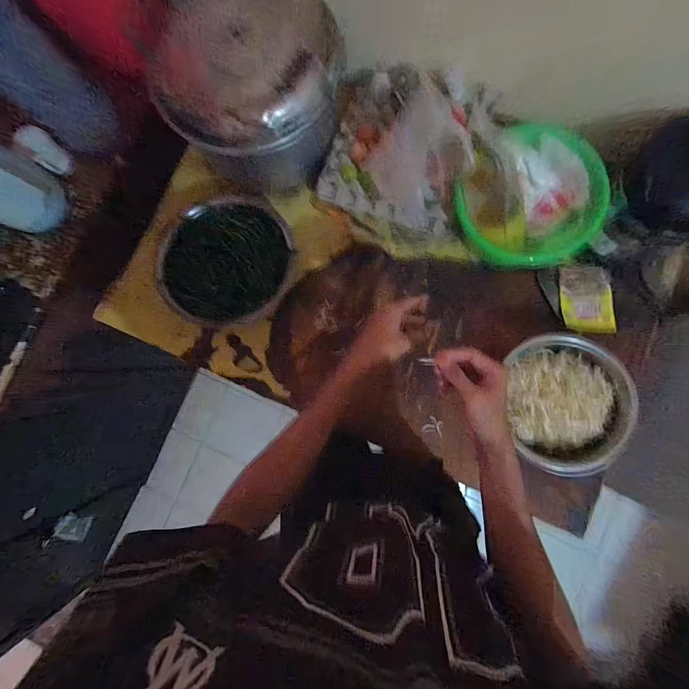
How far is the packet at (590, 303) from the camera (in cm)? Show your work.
Opposite edges: (587, 265), (587, 333)
Actual size ≈ 15.0 cm
Apparent size = 333 − 265 = 68 px
Focal length ≈ 320 px
Depth = focal length × actual size / apparent size = 320 × 15.0 / 68 = 70.6 cm
